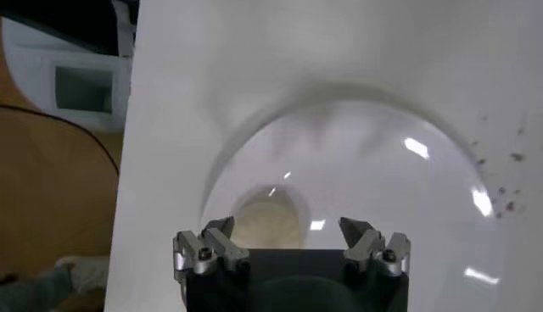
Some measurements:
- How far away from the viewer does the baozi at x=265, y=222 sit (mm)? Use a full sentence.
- Along the camera's viewing axis, the baozi at x=265, y=222 is 287 mm out.
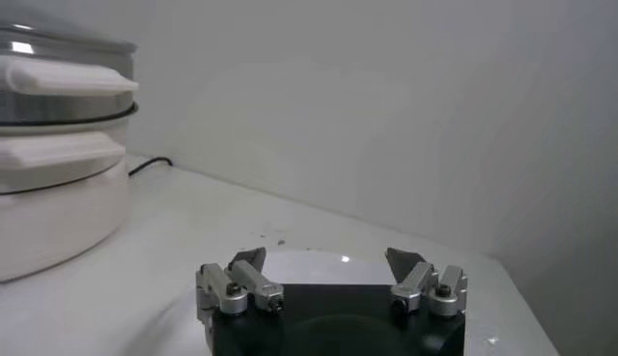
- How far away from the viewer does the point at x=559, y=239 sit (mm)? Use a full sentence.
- Along the camera's viewing axis, the point at x=559, y=239 is 493 mm out.
